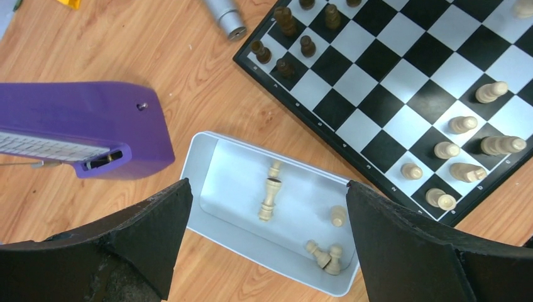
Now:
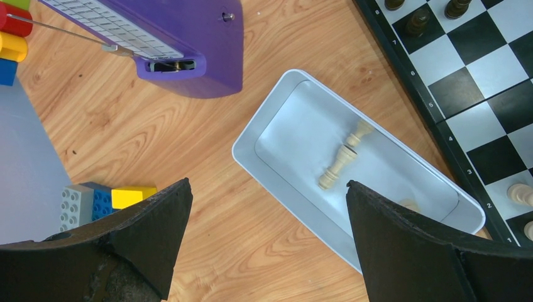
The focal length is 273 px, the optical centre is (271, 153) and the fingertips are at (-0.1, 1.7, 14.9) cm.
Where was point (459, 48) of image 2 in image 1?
[324, 75]
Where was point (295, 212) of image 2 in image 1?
[247, 255]
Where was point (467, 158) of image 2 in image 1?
[363, 157]
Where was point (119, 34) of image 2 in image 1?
[45, 151]
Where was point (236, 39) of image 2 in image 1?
[158, 120]
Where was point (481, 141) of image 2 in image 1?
[367, 139]
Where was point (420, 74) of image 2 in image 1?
[303, 104]
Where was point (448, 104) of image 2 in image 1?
[332, 119]
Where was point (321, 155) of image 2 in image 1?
[254, 192]
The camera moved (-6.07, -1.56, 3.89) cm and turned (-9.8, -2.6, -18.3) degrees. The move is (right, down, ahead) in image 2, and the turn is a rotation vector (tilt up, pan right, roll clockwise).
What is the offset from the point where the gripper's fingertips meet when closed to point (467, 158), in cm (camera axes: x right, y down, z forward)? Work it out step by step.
In image 1: (363, 157)
Lens distortion: small
With the camera's turn undone = (363, 157) rotated by (9.8, 2.6, 18.3) degrees = (379, 142)
Disparity in x = 379 - 467 = -88 px
Pixels from centre = 379 - 271 = 108 px
Depth = (focal length · move right - pixels from centre · move ahead) / disparity = (273 · (-6.07) - 108 · 3.89) / (-88) = (-1657.11 - 420.12) / (-88) = -2077.23 / (-88) = 23.6 cm
Right of the camera ≈ 17.2 cm
Down from the camera ≈ 0.5 cm
Offset = (right, down, depth) - fingertips = (17.2, 0.5, 23.6) - (-0.1, 1.7, 14.9) = (17.3, -1.2, 8.7) cm
Between the fingers? no
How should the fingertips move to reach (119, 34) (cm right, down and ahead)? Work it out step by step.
In image 1: (45, 151)
Lens distortion: small
With the camera's turn undone = (45, 151) rotated by (9.8, 2.6, 18.3) degrees = (76, 36)
Disparity in x = 76 - 119 = -43 px
Pixels from centre = 76 - 271 = -195 px
Depth = (focal length · move right - pixels from centre · move ahead) / disparity = (273 · (-6.07) - (-195) · 3.89) / (-43) = (-1657.11 - (-758.55)) / (-43) = -898.56 / (-43) = 20.9 cm
Right of the camera ≈ -11.7 cm
Down from the camera ≈ -9.3 cm
Offset = (right, down, depth) - fingertips = (-11.7, -9.3, 20.9) - (-0.1, 1.7, 14.9) = (-11.6, -11.0, 6.0) cm
Between the fingers? no
